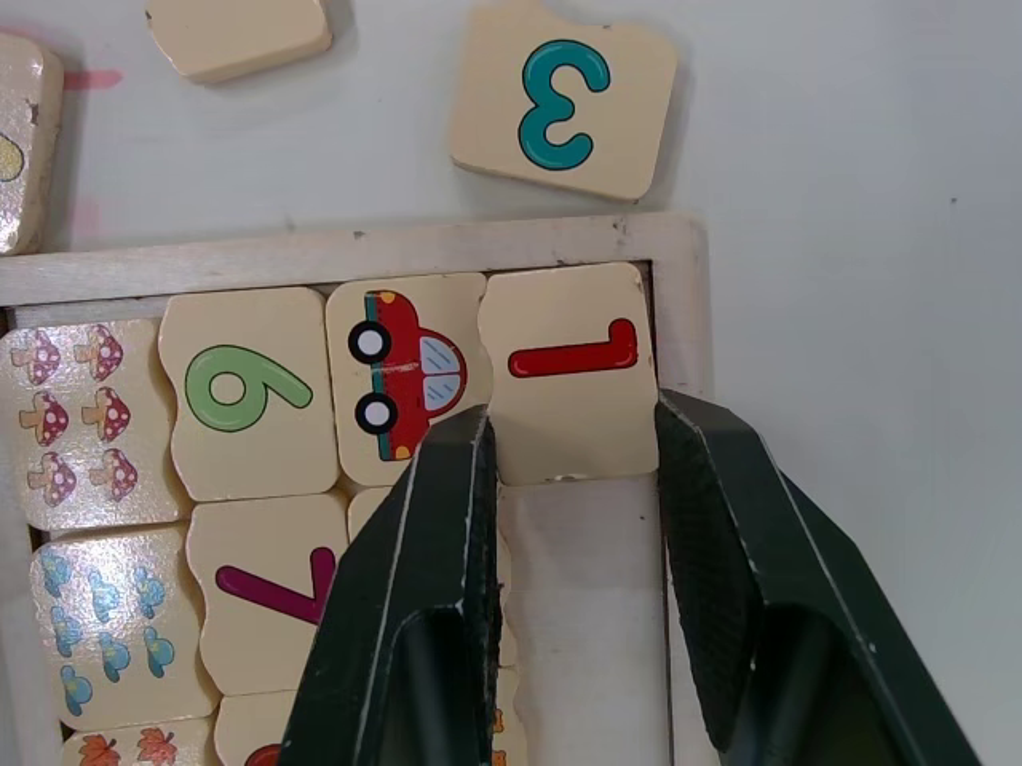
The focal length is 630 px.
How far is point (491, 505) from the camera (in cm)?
8.6
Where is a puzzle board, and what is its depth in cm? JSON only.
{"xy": [545, 525], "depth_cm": 10.9}
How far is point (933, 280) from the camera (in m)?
0.109
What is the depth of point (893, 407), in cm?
11.2
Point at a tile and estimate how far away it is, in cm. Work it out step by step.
Location: (243, 355)
Endpoints: (238, 292), (256, 497)
Size in pixels = √((256 - 238)² + (497 - 292)²) = 206 px
Real size ≈ 3.5 cm
Depth = focal length × real size / size in pixels = 630 × 3.5 / 206 = 10.7 cm
